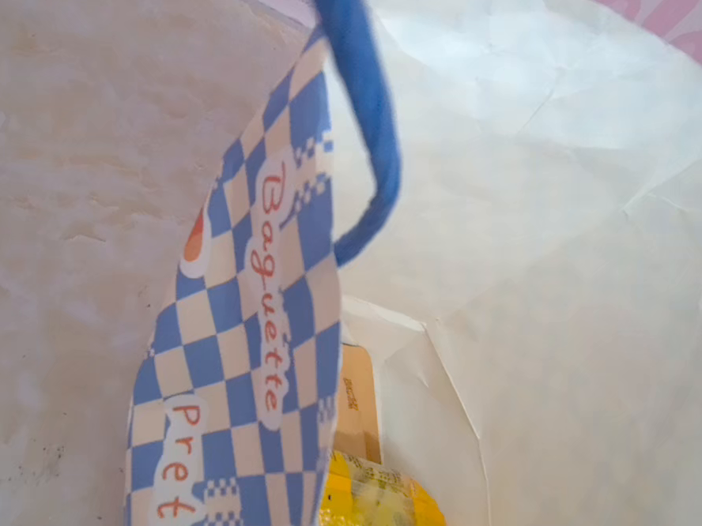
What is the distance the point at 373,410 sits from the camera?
0.369 metres

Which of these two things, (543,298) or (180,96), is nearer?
(543,298)

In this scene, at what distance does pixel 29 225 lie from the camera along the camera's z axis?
0.338 meters

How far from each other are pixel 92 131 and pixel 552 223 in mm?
325

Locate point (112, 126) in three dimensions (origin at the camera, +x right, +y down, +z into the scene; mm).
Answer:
(-183, -96, 401)

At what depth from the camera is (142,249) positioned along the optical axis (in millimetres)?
366

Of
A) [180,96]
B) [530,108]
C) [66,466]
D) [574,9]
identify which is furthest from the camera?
[180,96]

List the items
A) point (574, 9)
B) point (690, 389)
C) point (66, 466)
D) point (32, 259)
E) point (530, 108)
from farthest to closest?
point (32, 259)
point (66, 466)
point (690, 389)
point (530, 108)
point (574, 9)

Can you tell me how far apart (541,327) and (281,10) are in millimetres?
428

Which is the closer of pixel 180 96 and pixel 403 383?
pixel 403 383

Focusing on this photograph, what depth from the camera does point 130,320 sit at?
1.110ft

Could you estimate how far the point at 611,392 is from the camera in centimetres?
25.6

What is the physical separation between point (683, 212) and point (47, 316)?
33.6cm

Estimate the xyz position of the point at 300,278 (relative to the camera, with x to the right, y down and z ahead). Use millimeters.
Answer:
(-9, 3, 90)

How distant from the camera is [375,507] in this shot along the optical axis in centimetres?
28.9

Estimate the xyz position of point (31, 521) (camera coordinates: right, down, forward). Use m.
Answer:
(-0.176, 0.133, 0.262)

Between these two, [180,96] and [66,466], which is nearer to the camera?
[66,466]

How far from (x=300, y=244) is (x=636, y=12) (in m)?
0.565

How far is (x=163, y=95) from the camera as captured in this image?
1.434ft

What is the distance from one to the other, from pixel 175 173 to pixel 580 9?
31.1 centimetres

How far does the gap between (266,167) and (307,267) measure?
2.5cm

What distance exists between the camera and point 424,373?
36.6 centimetres

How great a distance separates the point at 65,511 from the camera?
27.2cm
